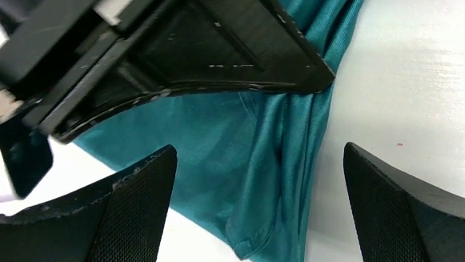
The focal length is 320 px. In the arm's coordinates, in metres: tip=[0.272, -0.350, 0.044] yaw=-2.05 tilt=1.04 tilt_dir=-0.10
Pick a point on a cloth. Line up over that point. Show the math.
Cloth: at (248, 147)
Spot straight below the gripper: (284, 147)
Gap right in the picture: about -0.028 m
Gap up in the picture: about -0.001 m
Picture right, in the arm's axes = (cos(yaw), sin(yaw)) = (cos(-2.05), sin(-2.05)) = (-0.461, -0.887)
Picture up, in the arm's axes = (-sin(yaw), cos(yaw)) = (0.887, -0.461)
Move = gap right * picture right + gap up * picture up = -0.028 * (-0.461, -0.887) + (-0.001) * (0.887, -0.461) = (0.012, 0.025) m
New position = tip + move = (0.272, -0.350) + (0.012, 0.025) = (0.284, -0.325) m
Length of the move = sqrt(0.012^2 + 0.025^2) = 0.028 m
Lined up before the move (within 0.02 m)? 0.028 >= 0.02, so no
